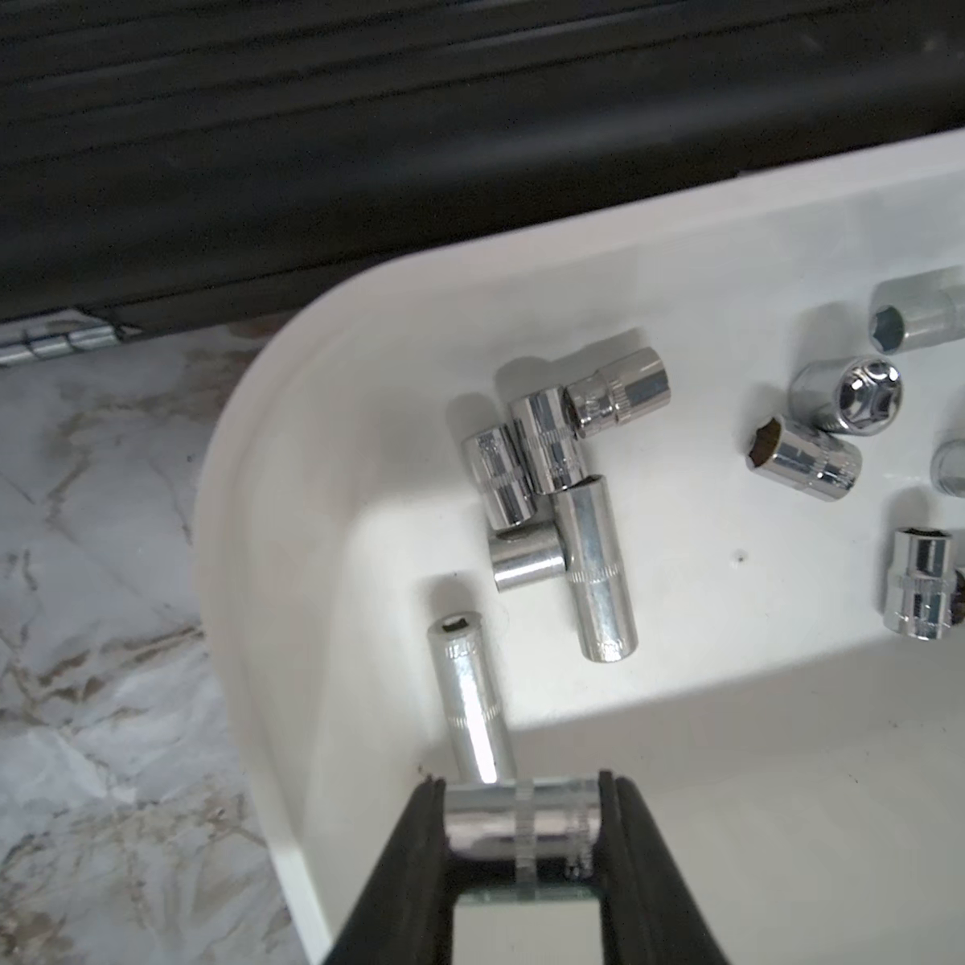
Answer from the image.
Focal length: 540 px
The longest measurement of the chrome socket located at x=811, y=460 is around 3 cm.
In camera coordinates, the chrome socket located at x=811, y=460 has a depth of 15 cm.
